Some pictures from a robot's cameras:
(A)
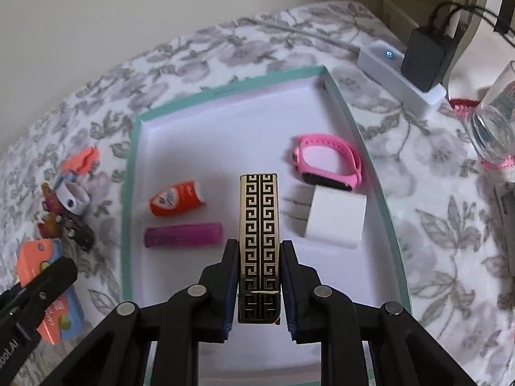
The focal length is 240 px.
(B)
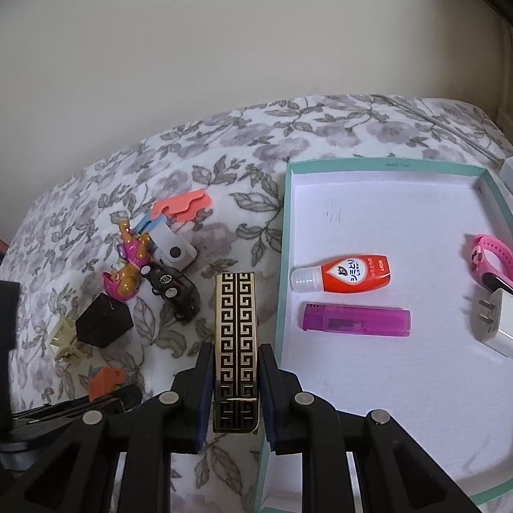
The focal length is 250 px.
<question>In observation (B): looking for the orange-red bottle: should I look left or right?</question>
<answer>right</answer>
